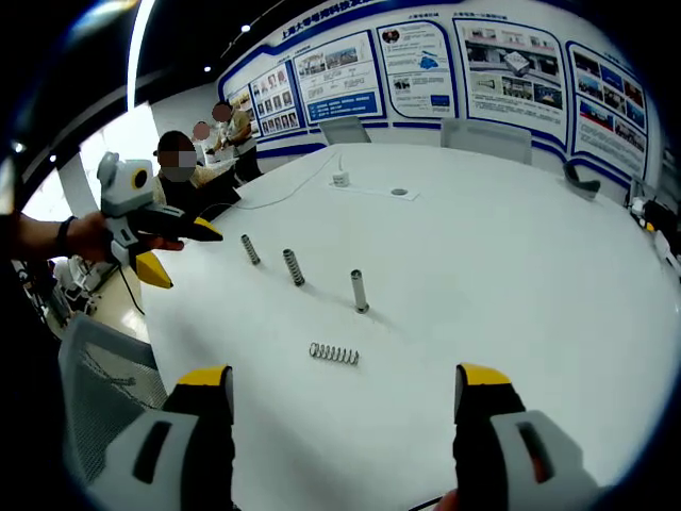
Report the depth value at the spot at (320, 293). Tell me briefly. About 11.7 in from the camera.
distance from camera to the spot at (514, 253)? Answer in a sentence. The spot at (514, 253) sits about 11.2 in away.
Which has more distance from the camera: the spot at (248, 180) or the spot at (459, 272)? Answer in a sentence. The more distant is the spot at (248, 180).
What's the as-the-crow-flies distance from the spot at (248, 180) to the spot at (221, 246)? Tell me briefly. ~88.2 in
